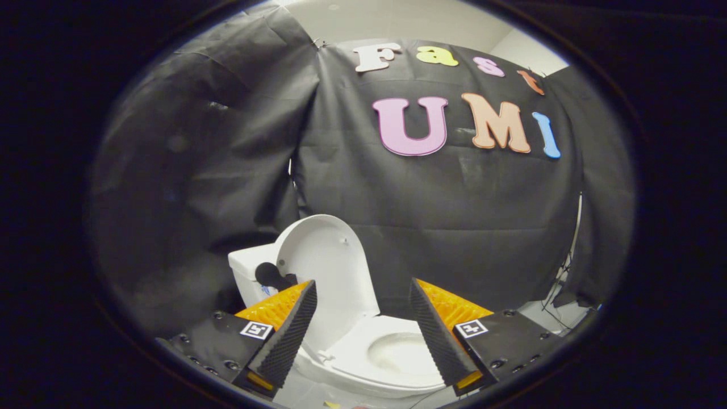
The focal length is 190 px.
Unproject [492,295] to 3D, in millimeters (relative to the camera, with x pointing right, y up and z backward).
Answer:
(570, -438, -630)

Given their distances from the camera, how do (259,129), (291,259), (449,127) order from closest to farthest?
1. (291,259)
2. (259,129)
3. (449,127)

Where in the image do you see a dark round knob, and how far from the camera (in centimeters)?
[267, 274], 22.6 centimeters

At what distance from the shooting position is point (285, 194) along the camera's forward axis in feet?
2.20

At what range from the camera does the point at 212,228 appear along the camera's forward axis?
352 mm

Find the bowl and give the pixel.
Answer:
(397,352)

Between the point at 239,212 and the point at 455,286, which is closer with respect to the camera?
the point at 239,212

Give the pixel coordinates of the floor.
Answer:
(317, 395)

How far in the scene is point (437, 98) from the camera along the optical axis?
0.59 meters

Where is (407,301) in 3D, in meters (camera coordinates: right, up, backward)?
(0.174, -0.453, -0.721)

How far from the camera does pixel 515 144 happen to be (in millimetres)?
550

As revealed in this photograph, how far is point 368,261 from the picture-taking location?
2.430 feet

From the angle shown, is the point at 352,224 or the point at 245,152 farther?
the point at 352,224

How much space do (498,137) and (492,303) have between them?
84.7 centimetres

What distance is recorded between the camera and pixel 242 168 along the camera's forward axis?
46.1 centimetres

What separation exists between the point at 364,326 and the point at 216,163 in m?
0.69

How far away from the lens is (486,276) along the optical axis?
2.071 ft

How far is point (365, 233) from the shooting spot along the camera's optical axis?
73.4 cm

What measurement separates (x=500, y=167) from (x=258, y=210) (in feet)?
2.93

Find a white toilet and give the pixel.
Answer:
[363, 352]

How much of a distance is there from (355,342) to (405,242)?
45.2 centimetres
